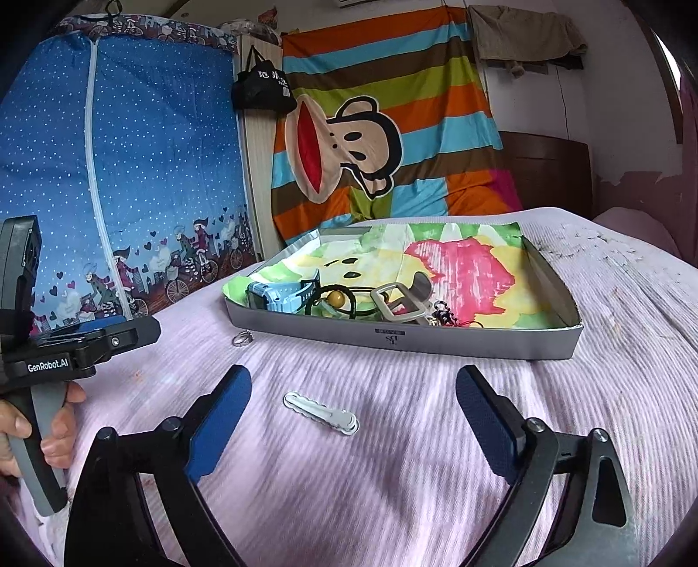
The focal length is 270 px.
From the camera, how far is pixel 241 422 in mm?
162

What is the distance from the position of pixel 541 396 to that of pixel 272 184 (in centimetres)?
150.9

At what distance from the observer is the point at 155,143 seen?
647 millimetres

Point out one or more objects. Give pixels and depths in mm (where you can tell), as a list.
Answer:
- silver ring (242, 338)
- shallow grey box (458, 343): 184 mm
- yellow bead (336, 298): 260 mm
- blue watch (283, 295): 266 mm
- grey watch (401, 302): 228 mm
- blue fabric wardrobe (131, 153)

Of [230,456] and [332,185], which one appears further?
[332,185]

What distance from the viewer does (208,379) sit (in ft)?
0.638

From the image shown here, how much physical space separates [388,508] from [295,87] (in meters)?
1.798

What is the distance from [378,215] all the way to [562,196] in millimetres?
1131

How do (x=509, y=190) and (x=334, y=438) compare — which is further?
(x=509, y=190)

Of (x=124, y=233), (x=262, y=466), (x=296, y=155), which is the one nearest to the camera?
(x=262, y=466)

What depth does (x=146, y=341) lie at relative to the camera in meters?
0.132

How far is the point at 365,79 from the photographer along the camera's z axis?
1237 millimetres

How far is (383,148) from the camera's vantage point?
4.344 feet

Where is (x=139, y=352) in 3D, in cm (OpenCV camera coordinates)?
(-21.1, 5.8, 20.3)

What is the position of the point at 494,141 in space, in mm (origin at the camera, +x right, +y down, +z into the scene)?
(796, -843, 1142)

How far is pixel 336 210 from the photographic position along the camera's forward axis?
49.88 inches

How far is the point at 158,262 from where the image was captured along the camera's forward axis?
736 mm

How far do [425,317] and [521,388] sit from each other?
0.098 metres
